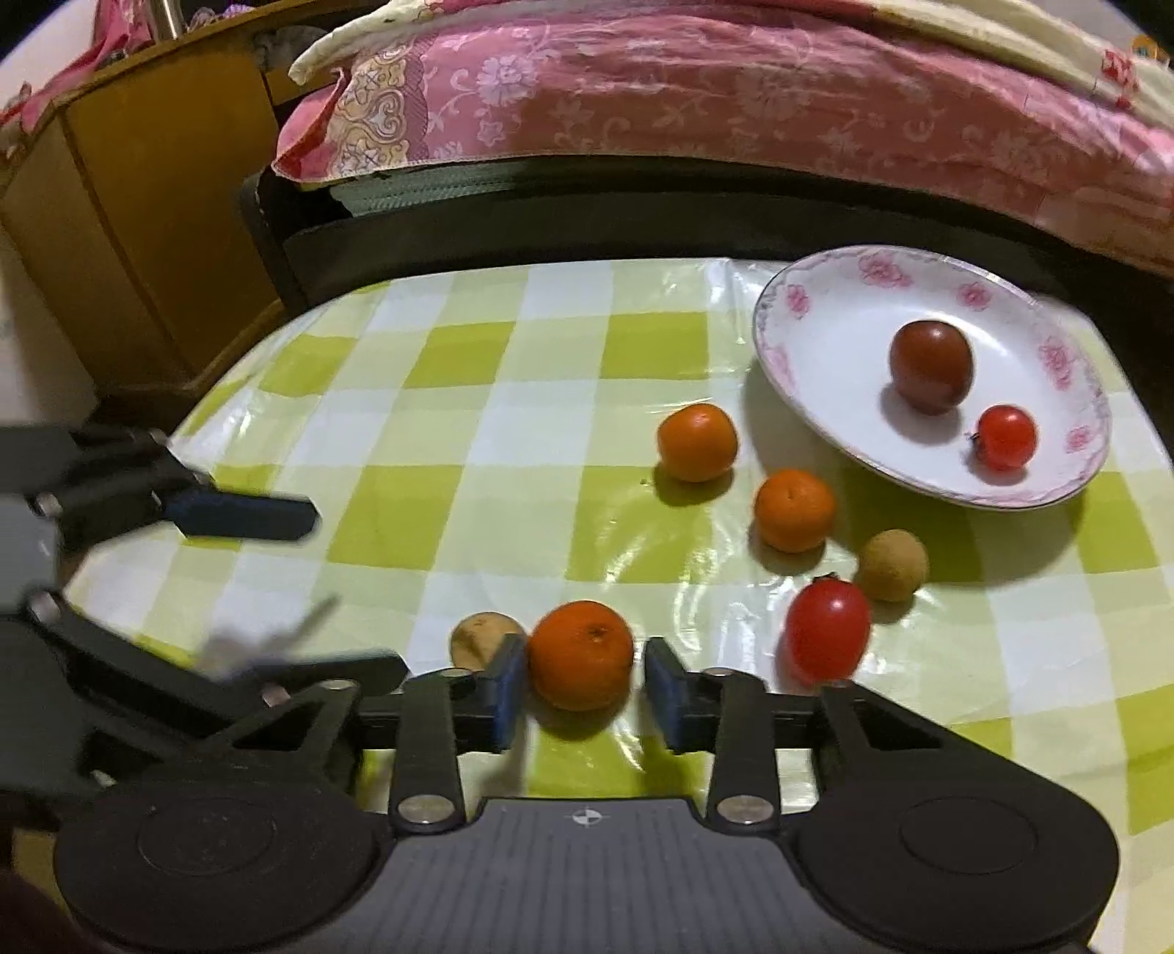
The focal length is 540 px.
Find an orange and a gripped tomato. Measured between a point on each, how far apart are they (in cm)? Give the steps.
Orange: pixel (580, 650), depth ≈ 13.4 cm
Gripped tomato: pixel (829, 621), depth ≈ 15.3 cm
Gap across the image ≈ 7.5 cm
Depth gap = 15.3 - 13.4 = 1.9 cm
Straight-line distance = √(gap across the image² + depth gap²) = √(7.5² + 1.9²) = 7.7 cm
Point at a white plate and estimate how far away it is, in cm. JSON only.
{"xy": [829, 316], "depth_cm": 25.2}
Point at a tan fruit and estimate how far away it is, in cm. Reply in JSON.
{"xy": [894, 561], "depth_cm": 16.4}
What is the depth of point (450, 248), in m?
0.35
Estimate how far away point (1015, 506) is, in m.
0.15
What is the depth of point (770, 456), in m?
0.22
